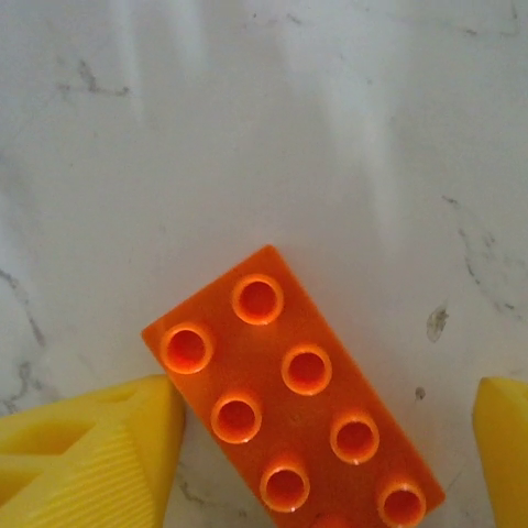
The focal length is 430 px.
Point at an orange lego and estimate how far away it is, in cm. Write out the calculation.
Position in the image: (249, 349)
Edge pixels: (231, 461), (359, 372)
Apparent span = sqrt((359 - 231)**2 + (461 - 372)**2) = 156 px
Real span ~ 3.0 cm
Depth = focal length * real span / apparent span = 430 * 3.0 / 156 = 8.3 cm
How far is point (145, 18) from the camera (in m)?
0.09
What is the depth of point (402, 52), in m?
0.10
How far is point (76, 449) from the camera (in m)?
0.06
